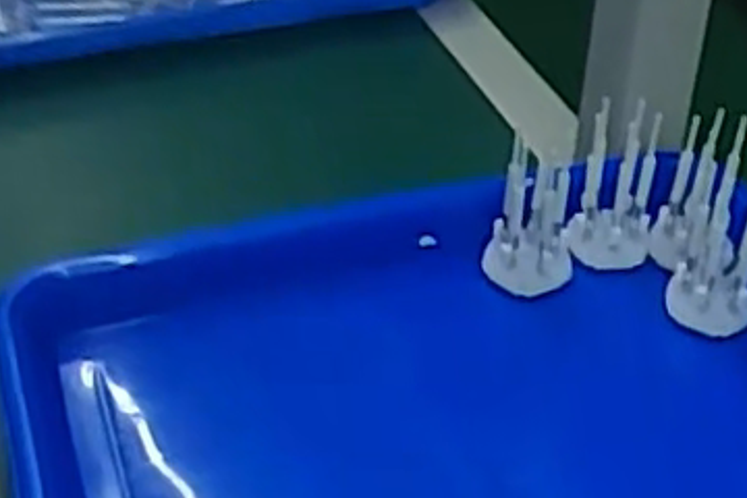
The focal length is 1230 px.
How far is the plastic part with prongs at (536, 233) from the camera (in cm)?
53.2
